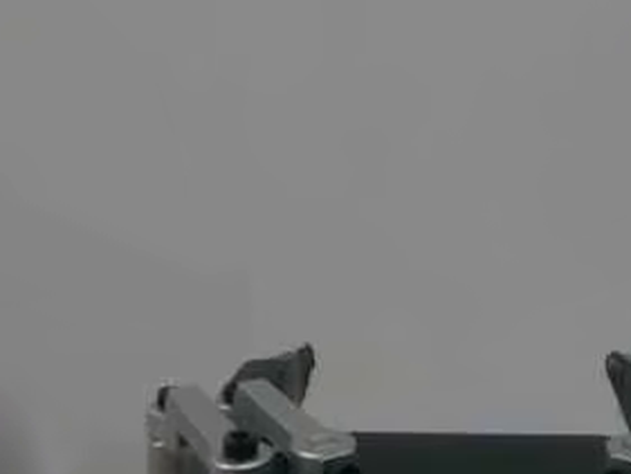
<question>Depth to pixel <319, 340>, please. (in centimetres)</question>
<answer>Seen from the camera, pixel <319, 340> lies at a depth of 65.3 cm.</answer>
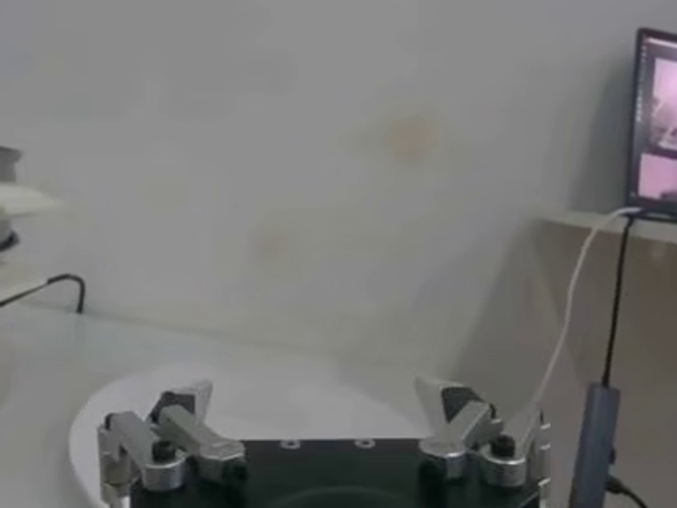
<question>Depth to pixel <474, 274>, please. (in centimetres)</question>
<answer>Seen from the camera, pixel <474, 274> lies at a depth of 75.5 cm.</answer>
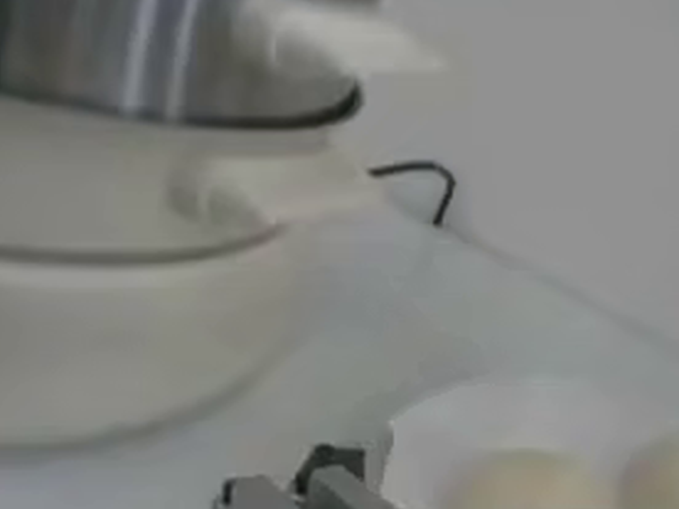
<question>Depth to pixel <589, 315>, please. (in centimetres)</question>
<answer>Seen from the camera, pixel <589, 315> lies at a depth of 63.1 cm.</answer>
